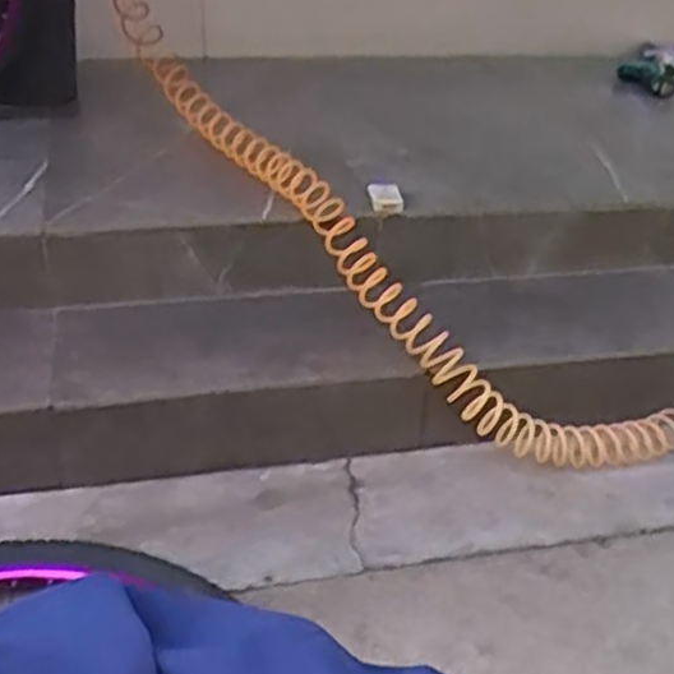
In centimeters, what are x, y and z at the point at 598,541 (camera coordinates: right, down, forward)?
(38.3, 30.0, 134.7)

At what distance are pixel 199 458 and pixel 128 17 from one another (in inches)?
39.76

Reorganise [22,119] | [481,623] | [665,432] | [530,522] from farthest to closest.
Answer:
[22,119] → [665,432] → [530,522] → [481,623]

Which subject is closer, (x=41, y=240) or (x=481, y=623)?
(x=481, y=623)

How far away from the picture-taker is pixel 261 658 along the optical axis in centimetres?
31.9

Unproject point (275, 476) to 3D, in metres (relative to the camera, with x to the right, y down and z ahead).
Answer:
(-0.099, 0.223, 1.458)

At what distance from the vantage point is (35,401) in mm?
1354

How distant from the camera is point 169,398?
136.9 centimetres

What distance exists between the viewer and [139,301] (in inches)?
64.05

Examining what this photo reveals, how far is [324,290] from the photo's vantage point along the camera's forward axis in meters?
1.621

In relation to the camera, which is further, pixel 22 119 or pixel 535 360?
pixel 22 119

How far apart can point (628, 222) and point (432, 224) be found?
1.300 ft

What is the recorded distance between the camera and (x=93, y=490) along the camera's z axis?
4.727 ft

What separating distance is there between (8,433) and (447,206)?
2.755 feet

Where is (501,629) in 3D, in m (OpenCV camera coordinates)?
(0.218, 0.389, 1.219)

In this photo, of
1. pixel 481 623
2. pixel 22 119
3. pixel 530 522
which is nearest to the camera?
pixel 481 623

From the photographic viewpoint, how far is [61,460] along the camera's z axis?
1.397 m

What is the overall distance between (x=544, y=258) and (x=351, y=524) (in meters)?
0.659

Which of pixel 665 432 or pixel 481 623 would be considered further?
pixel 665 432

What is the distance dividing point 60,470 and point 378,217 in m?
0.682

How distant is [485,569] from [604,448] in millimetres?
324

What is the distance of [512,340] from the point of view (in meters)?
1.476

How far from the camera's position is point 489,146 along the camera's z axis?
1.645 metres
